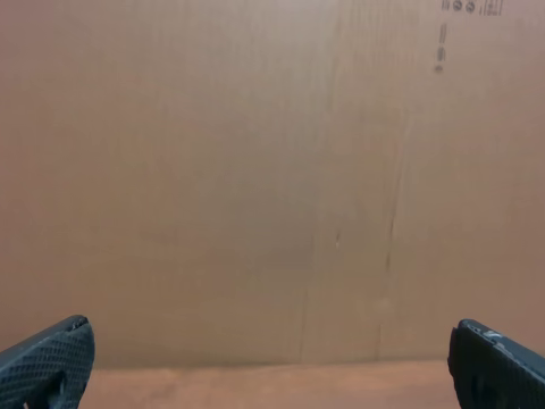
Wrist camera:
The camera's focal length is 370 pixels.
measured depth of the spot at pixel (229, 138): 57.0 cm.
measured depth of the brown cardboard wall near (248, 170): 58.2 cm.
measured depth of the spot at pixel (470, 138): 63.3 cm.
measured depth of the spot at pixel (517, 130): 64.5 cm.
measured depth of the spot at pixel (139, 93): 54.3 cm.
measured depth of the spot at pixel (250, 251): 60.7 cm.
